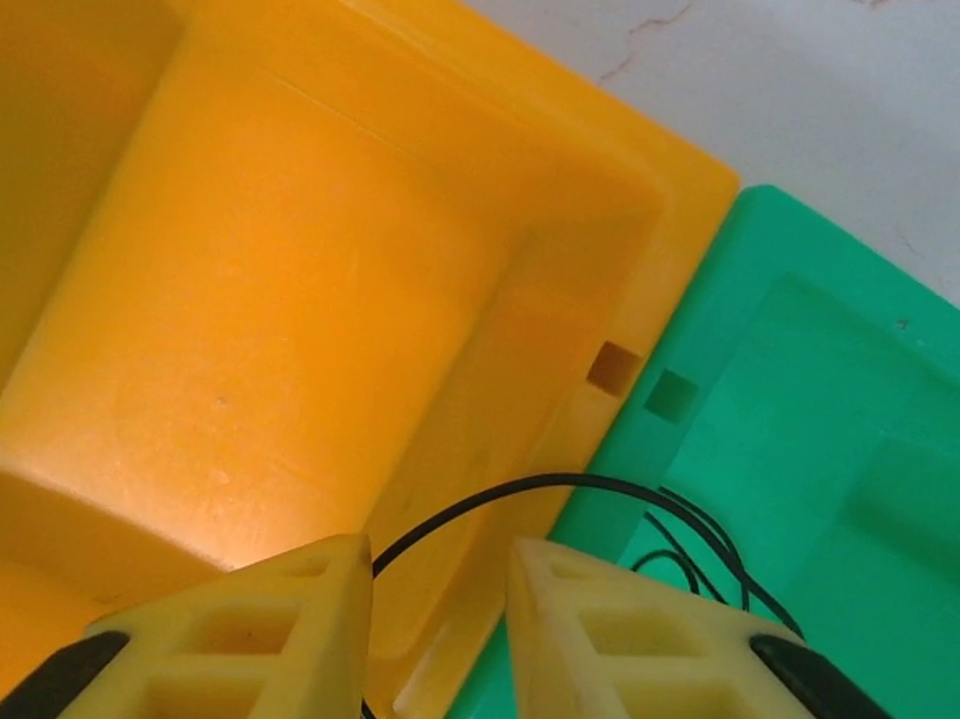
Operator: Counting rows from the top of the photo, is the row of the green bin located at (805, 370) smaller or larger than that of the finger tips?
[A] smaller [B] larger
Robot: A
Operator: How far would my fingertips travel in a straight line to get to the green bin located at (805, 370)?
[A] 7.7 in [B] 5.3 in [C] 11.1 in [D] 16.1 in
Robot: B
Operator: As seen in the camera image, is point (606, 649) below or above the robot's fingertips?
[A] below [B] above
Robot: A
